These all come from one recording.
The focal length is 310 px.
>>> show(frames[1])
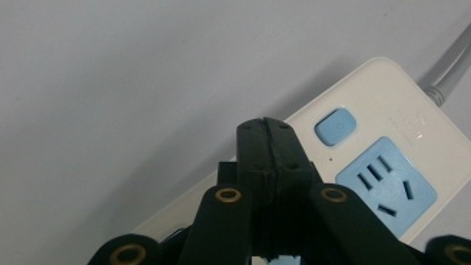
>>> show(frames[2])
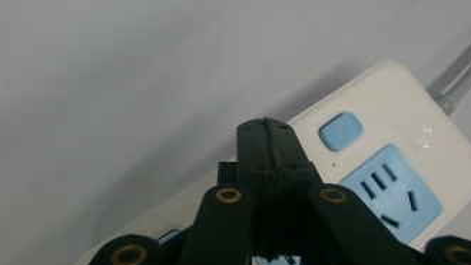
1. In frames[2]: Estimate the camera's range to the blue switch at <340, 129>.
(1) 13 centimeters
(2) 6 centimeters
1
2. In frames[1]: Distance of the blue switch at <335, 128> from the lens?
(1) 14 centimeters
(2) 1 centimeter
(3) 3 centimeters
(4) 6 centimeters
1
